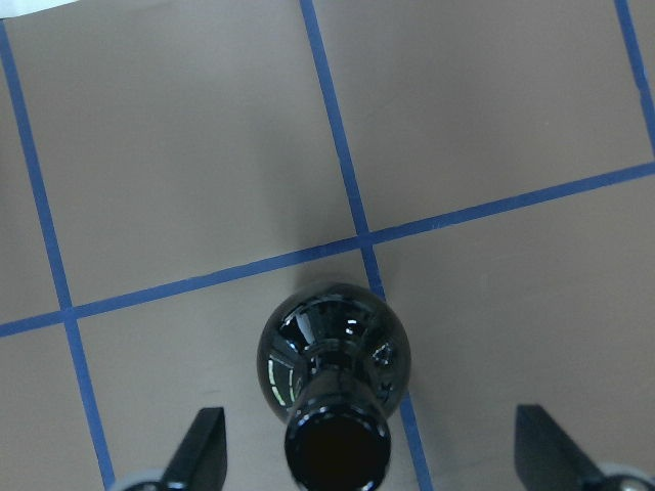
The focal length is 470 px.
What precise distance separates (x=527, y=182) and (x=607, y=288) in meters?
0.104

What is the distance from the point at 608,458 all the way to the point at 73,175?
18.71 inches

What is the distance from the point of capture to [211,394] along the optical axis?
0.370 meters

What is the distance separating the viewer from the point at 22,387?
1.217ft

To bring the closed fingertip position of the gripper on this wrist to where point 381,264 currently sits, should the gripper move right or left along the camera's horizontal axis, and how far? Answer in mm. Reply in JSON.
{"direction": "right", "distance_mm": 27}

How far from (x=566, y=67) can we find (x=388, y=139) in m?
0.151

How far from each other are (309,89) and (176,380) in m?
0.250

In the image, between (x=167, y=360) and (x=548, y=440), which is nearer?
(x=548, y=440)

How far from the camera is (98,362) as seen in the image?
371 mm

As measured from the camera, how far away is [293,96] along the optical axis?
1.218ft

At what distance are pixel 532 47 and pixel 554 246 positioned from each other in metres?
0.156

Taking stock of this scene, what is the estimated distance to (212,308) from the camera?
371 millimetres

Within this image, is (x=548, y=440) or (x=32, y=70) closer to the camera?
(x=548, y=440)

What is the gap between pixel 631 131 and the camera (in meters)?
0.369

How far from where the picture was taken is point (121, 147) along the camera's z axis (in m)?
0.372

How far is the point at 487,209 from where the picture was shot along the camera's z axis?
14.54 inches

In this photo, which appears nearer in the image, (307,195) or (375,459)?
(375,459)

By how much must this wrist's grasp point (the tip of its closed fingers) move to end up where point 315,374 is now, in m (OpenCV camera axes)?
(-0.018, -0.013, 0.005)

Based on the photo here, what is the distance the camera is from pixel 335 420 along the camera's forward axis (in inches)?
4.79

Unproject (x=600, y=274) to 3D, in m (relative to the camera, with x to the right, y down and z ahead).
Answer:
(0.209, 0.023, 0.369)

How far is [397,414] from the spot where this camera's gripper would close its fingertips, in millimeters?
226

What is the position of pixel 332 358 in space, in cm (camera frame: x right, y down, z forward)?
(0.0, 4.3, 17.9)

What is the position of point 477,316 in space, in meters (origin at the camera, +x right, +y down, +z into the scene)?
(0.113, 0.056, 0.369)

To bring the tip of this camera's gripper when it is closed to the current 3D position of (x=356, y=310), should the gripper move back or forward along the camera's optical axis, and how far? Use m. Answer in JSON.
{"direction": "forward", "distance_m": 0.051}

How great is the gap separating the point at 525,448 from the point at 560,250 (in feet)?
0.874
